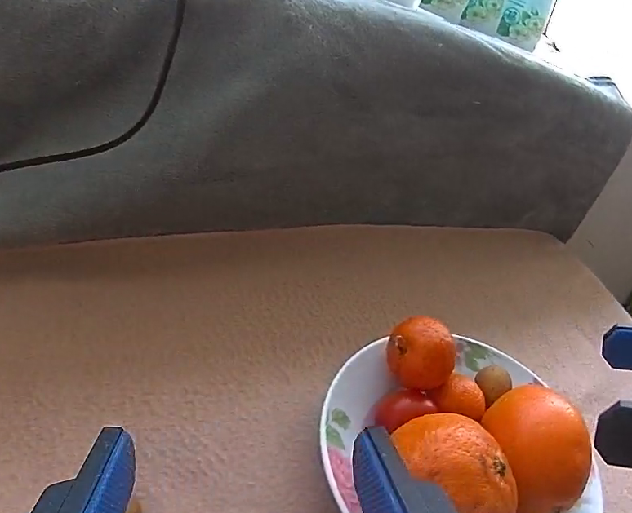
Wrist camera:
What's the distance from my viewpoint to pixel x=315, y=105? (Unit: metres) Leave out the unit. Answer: 0.305
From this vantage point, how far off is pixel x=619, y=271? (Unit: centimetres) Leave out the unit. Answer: 71.1
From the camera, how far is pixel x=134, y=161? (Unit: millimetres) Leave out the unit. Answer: 275
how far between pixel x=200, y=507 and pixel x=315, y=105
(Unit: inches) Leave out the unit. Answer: 9.4
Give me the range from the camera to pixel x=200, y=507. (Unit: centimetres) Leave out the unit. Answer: 20.6
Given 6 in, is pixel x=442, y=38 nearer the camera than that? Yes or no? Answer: No
